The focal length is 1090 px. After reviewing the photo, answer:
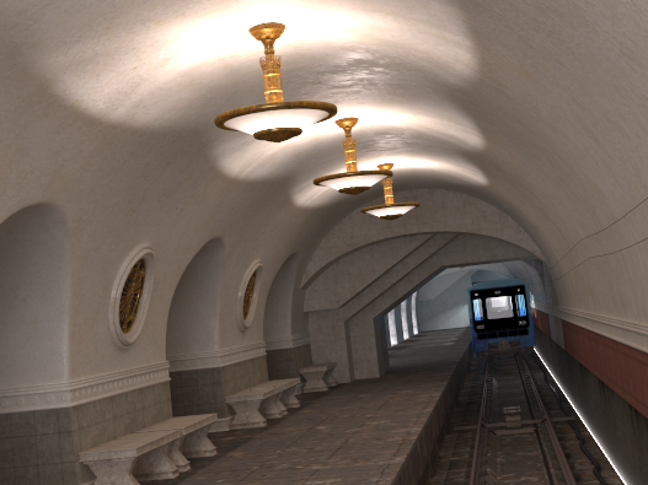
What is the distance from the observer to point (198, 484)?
11.5m

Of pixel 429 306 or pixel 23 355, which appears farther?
pixel 429 306

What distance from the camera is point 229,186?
14216 millimetres

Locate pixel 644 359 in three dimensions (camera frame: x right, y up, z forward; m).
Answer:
(2.98, -1.08, 10.17)

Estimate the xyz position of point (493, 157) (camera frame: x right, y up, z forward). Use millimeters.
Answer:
(2255, 1129, 14462)

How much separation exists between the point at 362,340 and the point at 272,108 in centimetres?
1757

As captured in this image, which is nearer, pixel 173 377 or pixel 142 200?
pixel 142 200

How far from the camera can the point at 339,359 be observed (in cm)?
2481

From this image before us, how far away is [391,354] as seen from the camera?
36616 mm

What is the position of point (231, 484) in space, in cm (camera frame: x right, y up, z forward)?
(-94, -247, 1121)

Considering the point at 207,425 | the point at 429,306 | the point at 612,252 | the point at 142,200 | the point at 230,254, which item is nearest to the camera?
the point at 612,252

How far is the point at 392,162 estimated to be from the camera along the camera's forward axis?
18.3 m

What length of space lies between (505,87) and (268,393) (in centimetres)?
919

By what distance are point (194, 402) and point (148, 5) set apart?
10.1 metres

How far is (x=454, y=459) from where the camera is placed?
18255 mm

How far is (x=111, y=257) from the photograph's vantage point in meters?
11.7

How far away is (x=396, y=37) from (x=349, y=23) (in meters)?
0.45

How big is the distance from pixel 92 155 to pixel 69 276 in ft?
5.09

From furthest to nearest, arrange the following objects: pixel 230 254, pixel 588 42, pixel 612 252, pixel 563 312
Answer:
pixel 563 312 > pixel 230 254 > pixel 612 252 > pixel 588 42

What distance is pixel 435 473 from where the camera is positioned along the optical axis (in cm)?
1704

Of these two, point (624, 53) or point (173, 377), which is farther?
point (173, 377)

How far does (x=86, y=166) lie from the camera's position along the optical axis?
388 inches

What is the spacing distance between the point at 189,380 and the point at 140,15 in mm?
9875
